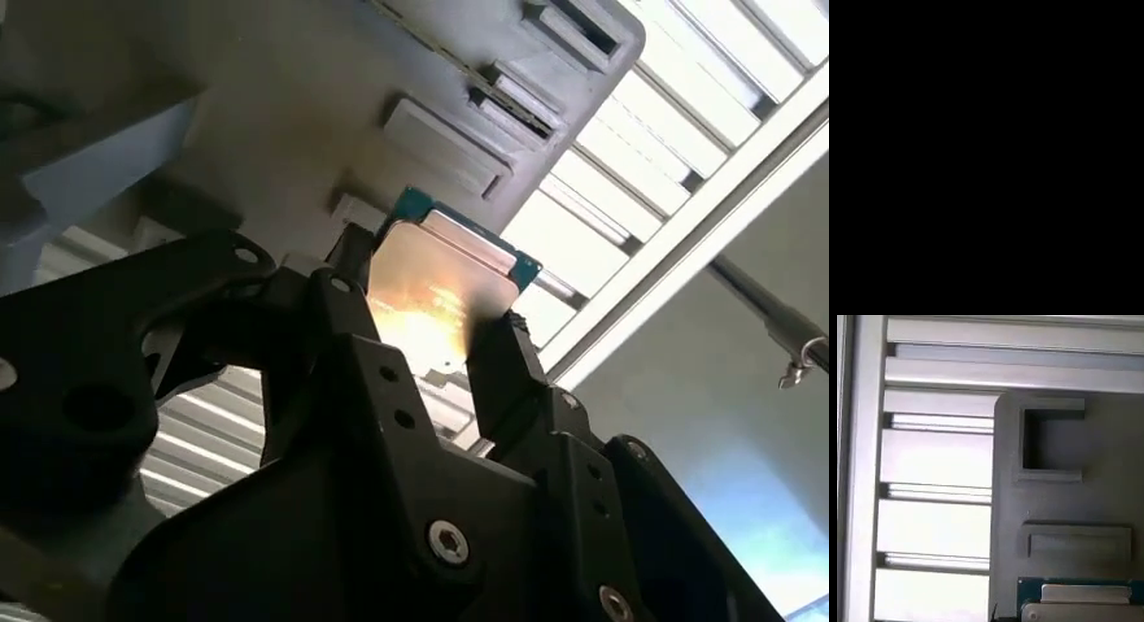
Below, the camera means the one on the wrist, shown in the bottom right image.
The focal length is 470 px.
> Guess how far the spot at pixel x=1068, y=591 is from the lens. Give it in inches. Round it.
6 in
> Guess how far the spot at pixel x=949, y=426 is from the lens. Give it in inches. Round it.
11 in
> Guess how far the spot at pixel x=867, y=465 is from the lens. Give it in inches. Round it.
11 in
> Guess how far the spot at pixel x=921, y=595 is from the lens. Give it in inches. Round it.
11 in
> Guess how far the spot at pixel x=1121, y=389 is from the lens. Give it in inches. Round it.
10 in
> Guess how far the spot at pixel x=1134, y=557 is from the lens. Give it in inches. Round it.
10 in
